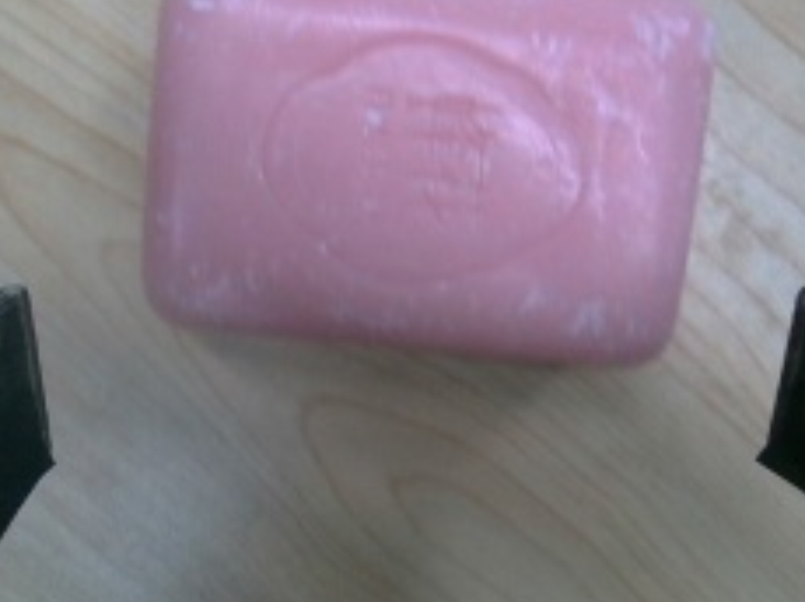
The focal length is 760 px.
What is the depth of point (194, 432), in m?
0.138
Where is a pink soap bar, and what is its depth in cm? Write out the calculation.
Position in the image: (425, 131)
Edge pixels: (153, 137), (693, 185)
Size in the image = sqrt((693 - 153)**2 + (185 - 137)**2) = 542 px
Real size ~ 7.2 cm
Depth = focal length * real size / size in the image = 760 * 7.2 / 542 = 10.1 cm
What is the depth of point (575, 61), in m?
0.098
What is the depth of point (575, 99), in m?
0.098
